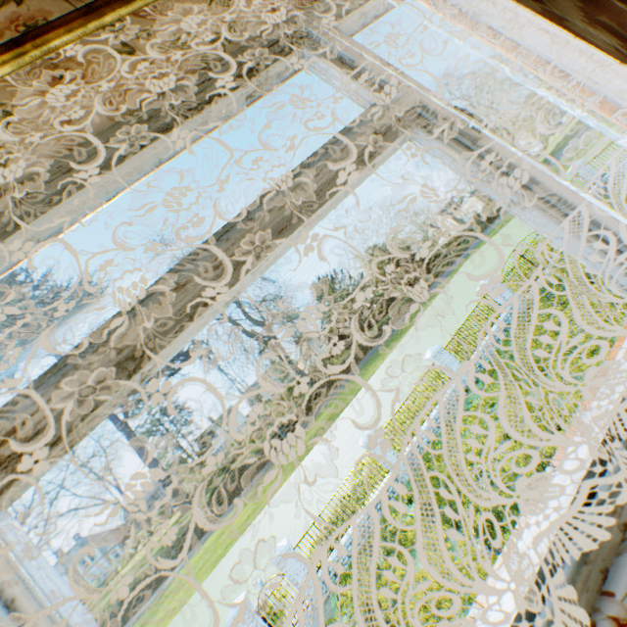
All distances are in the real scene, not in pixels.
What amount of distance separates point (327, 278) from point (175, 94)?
67.6 meters

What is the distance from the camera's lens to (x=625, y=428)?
81cm

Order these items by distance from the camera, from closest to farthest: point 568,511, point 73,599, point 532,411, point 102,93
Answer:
point 73,599
point 568,511
point 102,93
point 532,411

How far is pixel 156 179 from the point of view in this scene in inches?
2274

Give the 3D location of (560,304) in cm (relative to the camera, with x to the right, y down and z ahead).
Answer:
(1029, -39, 1305)

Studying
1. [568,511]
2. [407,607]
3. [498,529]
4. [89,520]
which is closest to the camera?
[568,511]

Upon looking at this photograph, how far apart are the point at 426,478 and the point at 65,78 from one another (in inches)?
545

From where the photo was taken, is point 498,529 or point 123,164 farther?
point 498,529

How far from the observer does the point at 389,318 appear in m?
67.6

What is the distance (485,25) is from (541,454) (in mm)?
8974

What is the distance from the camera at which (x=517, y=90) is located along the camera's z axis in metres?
48.8

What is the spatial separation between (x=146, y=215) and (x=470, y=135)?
68.7 metres

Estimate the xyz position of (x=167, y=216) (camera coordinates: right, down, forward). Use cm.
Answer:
(-2824, -1879, 6044)

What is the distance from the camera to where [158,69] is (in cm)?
97

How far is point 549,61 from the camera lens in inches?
55.2

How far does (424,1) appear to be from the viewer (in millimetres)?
1679

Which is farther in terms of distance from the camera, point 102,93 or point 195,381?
point 195,381

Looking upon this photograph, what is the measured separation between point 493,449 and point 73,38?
39.7ft

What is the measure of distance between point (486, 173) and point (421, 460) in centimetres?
1481

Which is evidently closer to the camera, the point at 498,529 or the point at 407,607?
the point at 498,529

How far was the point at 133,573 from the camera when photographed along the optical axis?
54188 mm

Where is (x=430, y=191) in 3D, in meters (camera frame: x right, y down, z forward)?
(22.35, -23.28, 59.84)

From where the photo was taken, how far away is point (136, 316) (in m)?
0.77
